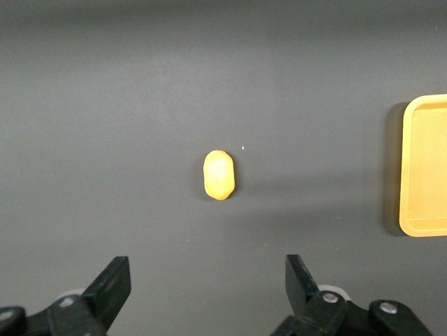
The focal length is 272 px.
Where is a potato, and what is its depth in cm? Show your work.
Pixel: (219, 175)
Edges: (218, 149), (220, 199)
Size in the image = √((220 - 218)² + (199 - 149)²) = 50 px
Actual size ≈ 9.2 cm
Distance = focal length · actual size / size in the image = 272 · 9.2 / 50 = 50.0 cm
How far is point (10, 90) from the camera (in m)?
0.52
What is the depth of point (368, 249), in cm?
55.1
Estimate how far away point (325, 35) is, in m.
0.49
